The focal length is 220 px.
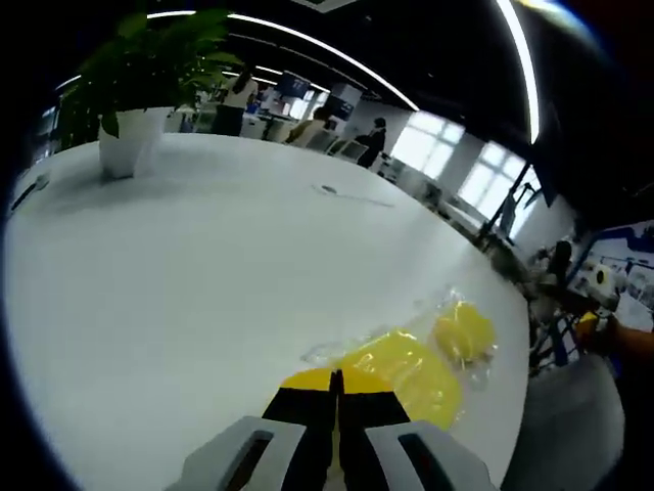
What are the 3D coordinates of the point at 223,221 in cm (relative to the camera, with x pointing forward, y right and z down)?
(23.8, -14.2, -5.4)

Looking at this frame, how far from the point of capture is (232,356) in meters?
0.127

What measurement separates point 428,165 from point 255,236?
4888mm

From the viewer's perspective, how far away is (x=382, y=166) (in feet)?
13.189

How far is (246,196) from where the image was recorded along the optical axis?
0.311 m

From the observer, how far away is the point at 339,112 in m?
2.906

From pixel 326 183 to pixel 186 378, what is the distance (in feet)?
1.746

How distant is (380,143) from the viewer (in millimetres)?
2971

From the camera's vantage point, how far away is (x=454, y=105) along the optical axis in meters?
2.888

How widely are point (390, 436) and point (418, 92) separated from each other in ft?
16.946

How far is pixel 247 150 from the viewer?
0.541 m

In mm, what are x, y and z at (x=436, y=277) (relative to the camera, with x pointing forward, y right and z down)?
(368, 182, 23)

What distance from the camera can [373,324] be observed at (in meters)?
0.210

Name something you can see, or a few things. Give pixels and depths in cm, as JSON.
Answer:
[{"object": "square silicone block", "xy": [409, 370], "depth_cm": 12.7}]

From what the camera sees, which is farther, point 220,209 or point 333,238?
point 333,238

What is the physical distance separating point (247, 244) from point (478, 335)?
0.935 feet

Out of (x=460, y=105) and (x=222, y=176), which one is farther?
(x=460, y=105)

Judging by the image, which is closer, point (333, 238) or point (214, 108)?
point (333, 238)
